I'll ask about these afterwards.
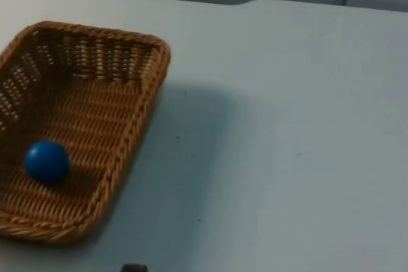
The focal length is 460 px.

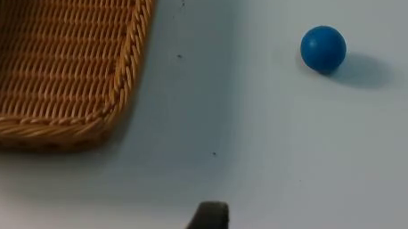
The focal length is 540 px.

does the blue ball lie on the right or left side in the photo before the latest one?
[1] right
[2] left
2
